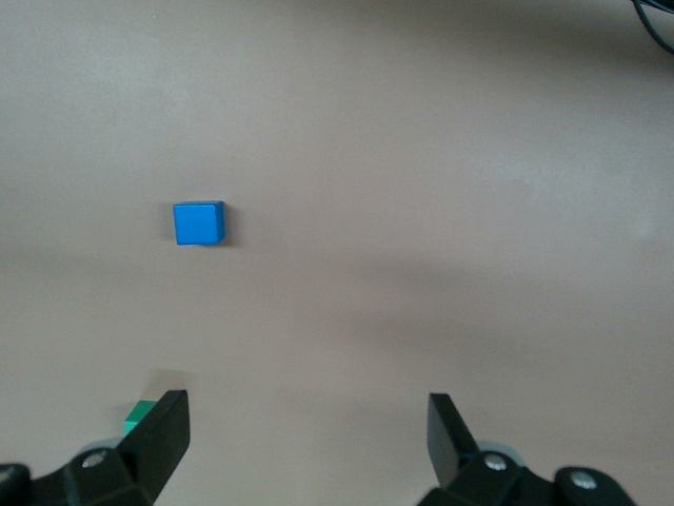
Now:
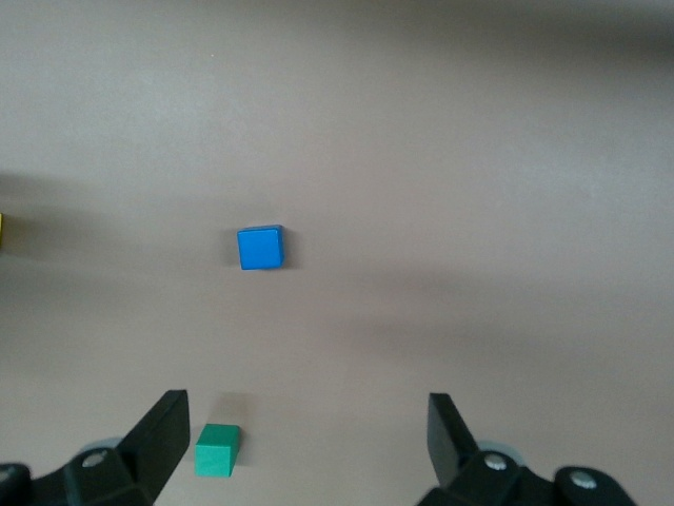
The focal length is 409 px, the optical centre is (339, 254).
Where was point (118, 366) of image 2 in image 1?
[46, 338]
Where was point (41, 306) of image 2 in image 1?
out of view
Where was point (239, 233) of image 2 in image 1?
[175, 206]
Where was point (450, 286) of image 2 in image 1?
[392, 272]
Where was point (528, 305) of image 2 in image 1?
[468, 294]
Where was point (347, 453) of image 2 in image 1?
[283, 434]
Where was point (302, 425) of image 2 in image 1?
[239, 405]
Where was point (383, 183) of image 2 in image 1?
[329, 165]
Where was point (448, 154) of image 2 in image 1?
[396, 139]
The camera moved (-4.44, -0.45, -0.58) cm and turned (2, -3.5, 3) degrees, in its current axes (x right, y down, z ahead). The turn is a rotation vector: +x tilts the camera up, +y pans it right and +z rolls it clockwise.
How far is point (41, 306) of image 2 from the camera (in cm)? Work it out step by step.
Match in image 1: out of view, so can't triangulate
Depth ≈ 55.4 cm
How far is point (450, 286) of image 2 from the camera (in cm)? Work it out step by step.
Match in image 1: (392, 272)
Lens distortion: small
With the camera's turn undone = (392, 272) rotated by (-2, 3.5, -3) degrees = (419, 283)
Parallax in x = 419 - 450 = -31 px
Pixels from centre = 419 - 339 = 80 px
Depth = (focal length * move right - pixels from centre * move ahead) / parallax = (409 * (-4.44) - 80 * (-0.58)) / (-31) = (-1815.96 - (-46.4)) / (-31) = -1769.56 / (-31) = 57.1 cm
